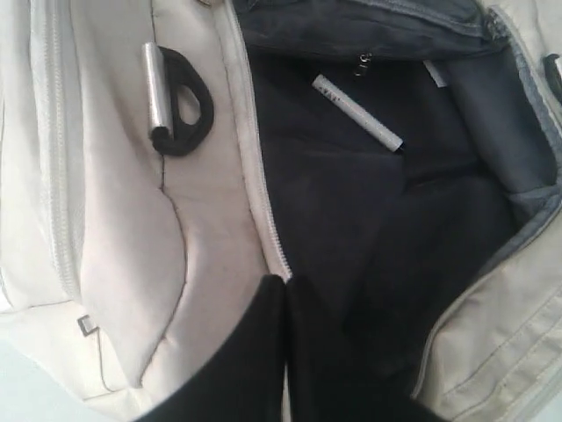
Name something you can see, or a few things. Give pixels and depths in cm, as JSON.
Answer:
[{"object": "zipper", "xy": [256, 176], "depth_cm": 18.8}]

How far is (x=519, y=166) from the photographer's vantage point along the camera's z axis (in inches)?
14.41

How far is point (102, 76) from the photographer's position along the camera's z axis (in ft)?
0.514

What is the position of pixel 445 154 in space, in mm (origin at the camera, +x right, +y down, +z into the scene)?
(151, -34, 395)

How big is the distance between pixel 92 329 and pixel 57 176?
4.67 inches

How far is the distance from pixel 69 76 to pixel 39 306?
0.475ft

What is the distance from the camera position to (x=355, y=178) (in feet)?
1.074

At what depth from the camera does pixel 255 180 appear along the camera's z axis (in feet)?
0.616

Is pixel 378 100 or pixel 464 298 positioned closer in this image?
pixel 464 298

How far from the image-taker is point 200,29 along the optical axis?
0.197m

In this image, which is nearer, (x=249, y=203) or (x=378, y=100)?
(x=249, y=203)

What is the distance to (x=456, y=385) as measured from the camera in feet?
0.736

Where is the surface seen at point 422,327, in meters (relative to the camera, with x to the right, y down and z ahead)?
(0.103, 0.098, 0.314)

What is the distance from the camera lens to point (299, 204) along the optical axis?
287mm

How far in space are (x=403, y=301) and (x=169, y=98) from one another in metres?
0.232

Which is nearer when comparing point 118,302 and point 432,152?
point 118,302

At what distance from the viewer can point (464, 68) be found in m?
0.408

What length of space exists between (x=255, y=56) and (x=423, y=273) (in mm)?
211
